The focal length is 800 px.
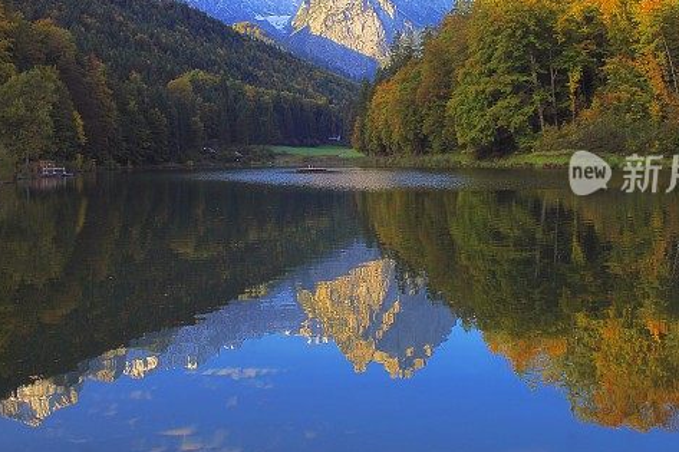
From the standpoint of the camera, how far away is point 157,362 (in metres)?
10.2

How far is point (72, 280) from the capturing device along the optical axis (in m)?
15.8

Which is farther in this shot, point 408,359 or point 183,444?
point 408,359

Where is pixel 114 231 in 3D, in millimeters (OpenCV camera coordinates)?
(-7092, 177, 25095)

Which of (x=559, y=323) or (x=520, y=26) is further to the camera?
(x=520, y=26)

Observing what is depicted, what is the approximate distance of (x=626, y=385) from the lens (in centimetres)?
886

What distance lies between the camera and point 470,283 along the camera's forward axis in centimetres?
1535

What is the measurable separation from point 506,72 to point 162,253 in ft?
190

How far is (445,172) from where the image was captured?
226ft

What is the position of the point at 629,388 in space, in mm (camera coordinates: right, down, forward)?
(3075, 1713, 8772)

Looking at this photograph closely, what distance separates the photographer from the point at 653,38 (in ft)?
194

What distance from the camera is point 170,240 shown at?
2287 centimetres

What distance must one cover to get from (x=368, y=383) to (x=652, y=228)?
1554cm

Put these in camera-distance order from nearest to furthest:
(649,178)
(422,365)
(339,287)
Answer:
(422,365) → (339,287) → (649,178)

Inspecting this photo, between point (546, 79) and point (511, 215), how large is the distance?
5089 centimetres

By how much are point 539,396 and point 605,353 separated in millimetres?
1680

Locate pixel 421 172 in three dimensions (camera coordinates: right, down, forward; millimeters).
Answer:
(7325, -4796, 72187)

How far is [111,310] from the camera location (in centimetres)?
1306

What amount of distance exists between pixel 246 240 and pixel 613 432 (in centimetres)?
1651

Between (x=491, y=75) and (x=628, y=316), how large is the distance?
65.2 meters

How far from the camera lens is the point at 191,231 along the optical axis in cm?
2515

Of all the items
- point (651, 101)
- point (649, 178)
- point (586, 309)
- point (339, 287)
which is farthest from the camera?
point (651, 101)

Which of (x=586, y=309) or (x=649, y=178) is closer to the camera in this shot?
(x=586, y=309)
